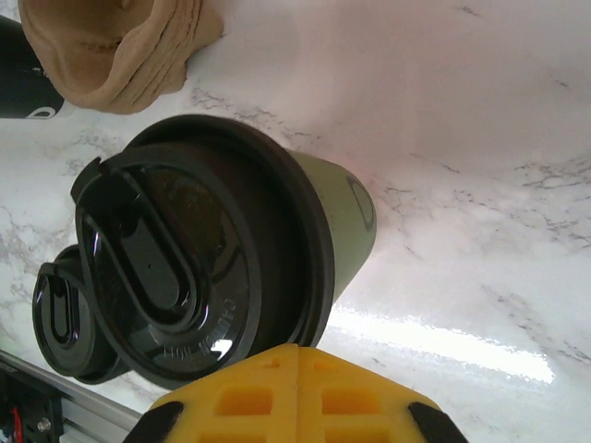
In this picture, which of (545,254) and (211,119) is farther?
(545,254)

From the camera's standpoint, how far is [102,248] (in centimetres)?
11.1

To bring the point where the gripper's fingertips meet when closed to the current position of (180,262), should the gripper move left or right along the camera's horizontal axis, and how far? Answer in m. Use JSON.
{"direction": "left", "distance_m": 0.032}

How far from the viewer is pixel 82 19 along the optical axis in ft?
0.719

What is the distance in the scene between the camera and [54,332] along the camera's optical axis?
22.2cm

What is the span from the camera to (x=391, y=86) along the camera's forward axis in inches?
7.16

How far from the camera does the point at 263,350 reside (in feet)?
0.297

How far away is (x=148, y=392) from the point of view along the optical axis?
1.007ft

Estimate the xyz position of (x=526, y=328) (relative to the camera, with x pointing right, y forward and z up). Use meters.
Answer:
(0.109, 0.169, -0.049)

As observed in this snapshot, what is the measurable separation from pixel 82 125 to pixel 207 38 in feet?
0.500

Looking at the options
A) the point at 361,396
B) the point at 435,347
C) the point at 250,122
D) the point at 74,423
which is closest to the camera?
the point at 361,396

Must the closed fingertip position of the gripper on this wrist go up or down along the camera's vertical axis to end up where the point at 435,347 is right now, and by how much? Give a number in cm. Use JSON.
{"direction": "down", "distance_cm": 2.9}

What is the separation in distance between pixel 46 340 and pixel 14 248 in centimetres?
20.8

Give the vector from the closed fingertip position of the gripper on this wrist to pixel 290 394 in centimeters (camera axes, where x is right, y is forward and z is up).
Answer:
(-0.1, -2.7, 0.5)

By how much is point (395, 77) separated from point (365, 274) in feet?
0.342

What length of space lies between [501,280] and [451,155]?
64 millimetres

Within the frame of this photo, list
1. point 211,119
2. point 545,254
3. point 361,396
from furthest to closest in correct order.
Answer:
point 545,254, point 211,119, point 361,396

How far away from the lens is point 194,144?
100 mm

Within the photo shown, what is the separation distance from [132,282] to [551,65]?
0.182 metres

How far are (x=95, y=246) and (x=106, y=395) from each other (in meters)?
0.295

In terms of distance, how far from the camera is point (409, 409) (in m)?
0.062

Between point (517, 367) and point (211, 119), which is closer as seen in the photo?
point (211, 119)

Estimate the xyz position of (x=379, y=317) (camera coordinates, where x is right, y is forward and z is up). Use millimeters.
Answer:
(47, 202, -51)

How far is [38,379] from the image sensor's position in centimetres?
39.1

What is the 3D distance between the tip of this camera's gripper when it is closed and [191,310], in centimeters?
3.1

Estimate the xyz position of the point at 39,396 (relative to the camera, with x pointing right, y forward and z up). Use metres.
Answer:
(-0.269, 0.378, -0.181)

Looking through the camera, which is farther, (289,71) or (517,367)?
(289,71)
